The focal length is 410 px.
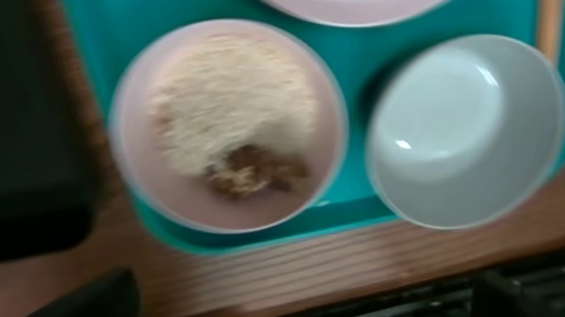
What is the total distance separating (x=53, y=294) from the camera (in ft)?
1.018

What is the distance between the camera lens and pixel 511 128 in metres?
0.262

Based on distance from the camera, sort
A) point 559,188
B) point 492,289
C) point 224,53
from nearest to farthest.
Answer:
point 492,289 → point 224,53 → point 559,188

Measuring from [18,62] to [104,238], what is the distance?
0.411 ft

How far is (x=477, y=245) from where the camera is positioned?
0.322 meters

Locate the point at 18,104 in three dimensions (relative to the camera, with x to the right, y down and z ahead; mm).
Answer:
(-156, -32, 251)

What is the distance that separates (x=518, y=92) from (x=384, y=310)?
0.193 metres

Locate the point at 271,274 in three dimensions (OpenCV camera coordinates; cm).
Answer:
(-0.8, 8.9, 31.9)

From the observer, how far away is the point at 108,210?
0.937ft

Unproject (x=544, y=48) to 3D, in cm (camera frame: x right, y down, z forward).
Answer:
(17.2, -7.2, 25.6)

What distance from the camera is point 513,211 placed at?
0.312m

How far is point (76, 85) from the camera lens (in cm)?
25.0

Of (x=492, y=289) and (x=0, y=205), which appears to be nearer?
(x=492, y=289)

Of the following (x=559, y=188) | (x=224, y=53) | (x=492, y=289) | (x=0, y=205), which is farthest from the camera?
(x=559, y=188)

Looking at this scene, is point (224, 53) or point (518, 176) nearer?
point (224, 53)

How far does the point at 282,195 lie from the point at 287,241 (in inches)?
2.00

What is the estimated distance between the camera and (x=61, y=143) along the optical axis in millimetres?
262

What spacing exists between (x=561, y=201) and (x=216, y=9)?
0.296 meters

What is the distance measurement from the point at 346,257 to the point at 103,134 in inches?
7.62

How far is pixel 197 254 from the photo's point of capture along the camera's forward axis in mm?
306

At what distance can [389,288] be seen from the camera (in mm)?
334

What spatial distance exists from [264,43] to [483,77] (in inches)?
5.85
